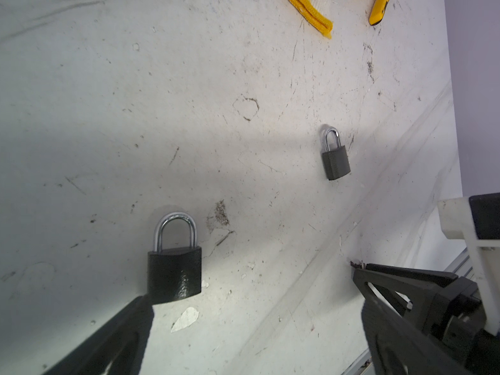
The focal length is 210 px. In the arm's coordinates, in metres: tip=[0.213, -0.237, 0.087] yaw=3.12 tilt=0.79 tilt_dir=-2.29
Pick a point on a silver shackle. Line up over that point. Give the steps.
Silver shackle: at (177, 215)
Spot straight below the gripper: (202, 274)
Error right in the picture ≈ -0.021 m
Error up in the picture ≈ 0.040 m
Picture right, in the arm's axes = (cos(yaw), sin(yaw)) = (cos(3.12), sin(3.12)) = (-1.000, 0.022)
Picture up, in the arm's axes = (-sin(yaw), cos(yaw)) = (-0.022, -1.000)
Move = error right × picture right + error up × picture up = -0.021 × (-1.000, 0.022) + 0.040 × (-0.022, -1.000) = (0.020, -0.040) m
Target = tip + move = (0.213, -0.237) + (0.020, -0.040) = (0.233, -0.277) m
Distance to move = √(0.020² + (-0.040)²) = 0.045 m
Lined up to begin with (within 0.02 m)? 0.045 ≥ 0.02, so no
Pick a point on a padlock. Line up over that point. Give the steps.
Padlock: at (174, 265)
Spot straight below the gripper: (202, 274)
Error right in the picture ≈ -0.022 m
Error up in the picture ≈ 0.011 m
Picture right, in the arm's axes = (cos(yaw), sin(yaw)) = (cos(3.12), sin(3.12)) = (-1.000, 0.022)
Picture up, in the arm's axes = (-sin(yaw), cos(yaw)) = (-0.022, -1.000)
Move = error right × picture right + error up × picture up = -0.022 × (-1.000, 0.022) + 0.011 × (-0.022, -1.000) = (0.022, -0.011) m
Target = tip + move = (0.213, -0.237) + (0.022, -0.011) = (0.235, -0.248) m
Distance to move = √(0.022² + (-0.011)²) = 0.025 m
Lined up to begin with (within 0.02 m)? 0.025 ≥ 0.02, so no
